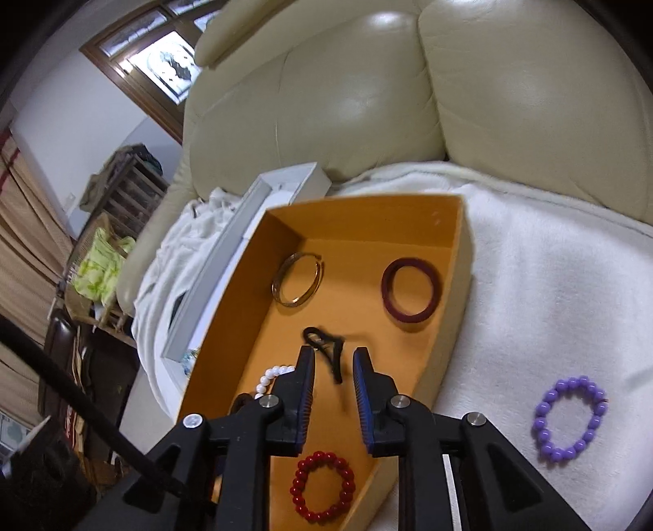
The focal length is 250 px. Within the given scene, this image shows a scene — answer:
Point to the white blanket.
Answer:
[551, 286]

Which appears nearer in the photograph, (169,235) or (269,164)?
(269,164)

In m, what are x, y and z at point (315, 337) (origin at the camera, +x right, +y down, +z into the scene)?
(-0.012, 0.042, 0.209)

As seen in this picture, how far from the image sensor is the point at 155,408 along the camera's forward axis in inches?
40.08

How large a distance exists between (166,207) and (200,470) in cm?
87.3

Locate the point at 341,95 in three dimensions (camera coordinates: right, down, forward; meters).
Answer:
(0.015, -0.248, 0.256)

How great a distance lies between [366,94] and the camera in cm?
23.9

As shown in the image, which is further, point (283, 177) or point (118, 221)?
point (118, 221)

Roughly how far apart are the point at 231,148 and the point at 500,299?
1.735 ft

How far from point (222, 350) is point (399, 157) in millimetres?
296

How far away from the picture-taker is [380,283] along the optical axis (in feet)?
0.649

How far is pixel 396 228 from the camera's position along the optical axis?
7.19 inches

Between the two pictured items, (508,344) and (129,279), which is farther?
(129,279)

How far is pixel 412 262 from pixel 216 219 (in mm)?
416

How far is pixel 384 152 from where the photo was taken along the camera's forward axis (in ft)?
0.898

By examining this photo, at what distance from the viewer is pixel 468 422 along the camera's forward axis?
0.063m

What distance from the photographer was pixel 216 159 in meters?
0.491

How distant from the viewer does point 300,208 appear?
0.216 metres
